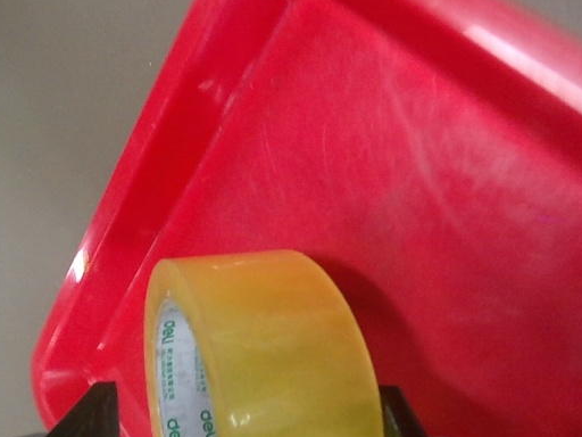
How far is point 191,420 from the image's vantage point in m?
0.183

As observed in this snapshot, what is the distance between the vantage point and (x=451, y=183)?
0.165 m

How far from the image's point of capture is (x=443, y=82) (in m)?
0.164

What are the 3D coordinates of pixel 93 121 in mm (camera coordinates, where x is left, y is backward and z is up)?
(127, -281, 62)

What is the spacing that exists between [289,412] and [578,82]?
0.121 m

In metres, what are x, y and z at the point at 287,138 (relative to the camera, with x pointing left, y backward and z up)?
(0.002, -0.203, 0.036)

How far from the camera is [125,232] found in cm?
24.1

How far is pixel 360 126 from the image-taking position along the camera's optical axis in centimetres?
18.3

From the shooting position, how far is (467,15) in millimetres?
136

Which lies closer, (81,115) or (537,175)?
(537,175)

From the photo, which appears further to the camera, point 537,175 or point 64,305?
point 64,305

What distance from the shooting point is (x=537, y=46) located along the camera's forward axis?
0.418 ft

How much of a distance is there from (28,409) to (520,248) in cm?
38.7

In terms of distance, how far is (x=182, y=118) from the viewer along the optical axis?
212 millimetres

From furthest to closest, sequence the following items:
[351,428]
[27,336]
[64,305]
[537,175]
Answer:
[27,336]
[64,305]
[537,175]
[351,428]

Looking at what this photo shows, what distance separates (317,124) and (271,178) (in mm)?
34

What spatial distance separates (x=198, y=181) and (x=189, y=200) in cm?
1.3

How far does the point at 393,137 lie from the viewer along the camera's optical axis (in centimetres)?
17.6

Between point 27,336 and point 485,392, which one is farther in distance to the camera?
point 27,336

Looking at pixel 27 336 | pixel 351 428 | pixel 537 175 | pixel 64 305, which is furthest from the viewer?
pixel 27 336

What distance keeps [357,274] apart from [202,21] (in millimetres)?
127

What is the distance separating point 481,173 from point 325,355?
8.7 cm

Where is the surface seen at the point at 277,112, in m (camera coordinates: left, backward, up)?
(0.006, -0.205, 0.049)
